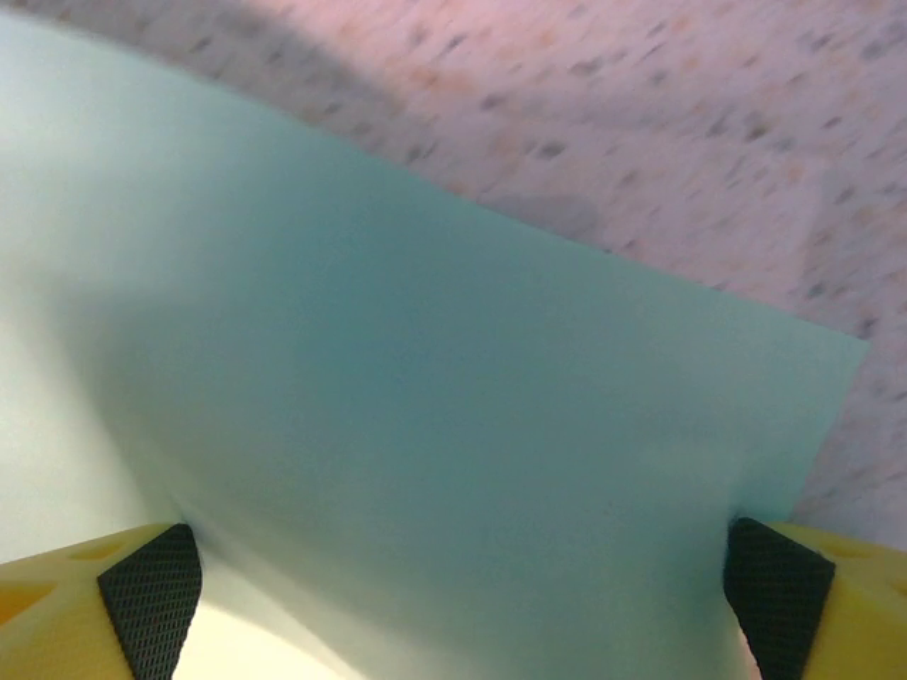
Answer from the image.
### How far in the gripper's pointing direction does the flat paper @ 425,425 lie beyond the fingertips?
1.1 centimeters.

